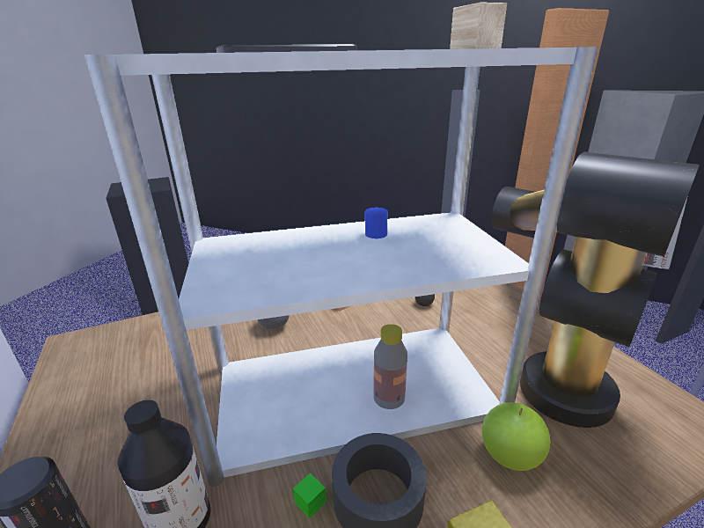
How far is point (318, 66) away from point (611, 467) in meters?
0.59

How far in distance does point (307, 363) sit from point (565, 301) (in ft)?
1.34

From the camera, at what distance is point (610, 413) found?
56.2 cm

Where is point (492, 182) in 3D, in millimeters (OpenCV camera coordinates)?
(921, -534, 2604)

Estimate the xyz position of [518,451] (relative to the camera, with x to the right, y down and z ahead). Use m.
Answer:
(0.201, 0.225, 0.477)

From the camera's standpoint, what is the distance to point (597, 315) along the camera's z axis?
1.642 feet

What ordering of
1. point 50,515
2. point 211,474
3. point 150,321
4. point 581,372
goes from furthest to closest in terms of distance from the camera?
point 150,321 > point 581,372 > point 211,474 > point 50,515

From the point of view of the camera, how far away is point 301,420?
57.4 cm

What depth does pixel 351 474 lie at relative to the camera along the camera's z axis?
495mm

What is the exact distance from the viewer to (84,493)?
1.629 ft

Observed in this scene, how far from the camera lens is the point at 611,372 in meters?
0.67

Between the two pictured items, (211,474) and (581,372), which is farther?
(581,372)

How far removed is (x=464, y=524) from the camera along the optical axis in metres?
0.40

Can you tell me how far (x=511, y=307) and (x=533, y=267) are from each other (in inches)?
16.09

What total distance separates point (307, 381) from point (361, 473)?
17.4 centimetres

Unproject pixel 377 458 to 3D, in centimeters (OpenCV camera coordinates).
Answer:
(3.3, 24.9, 50.8)

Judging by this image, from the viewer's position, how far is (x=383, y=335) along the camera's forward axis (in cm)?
54.6

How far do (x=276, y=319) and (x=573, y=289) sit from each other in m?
0.50

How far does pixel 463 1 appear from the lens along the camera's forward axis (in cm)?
224.4

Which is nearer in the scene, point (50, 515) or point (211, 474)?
point (50, 515)

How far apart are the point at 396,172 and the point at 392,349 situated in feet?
7.96

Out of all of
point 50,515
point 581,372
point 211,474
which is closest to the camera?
point 50,515

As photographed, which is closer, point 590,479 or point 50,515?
point 50,515
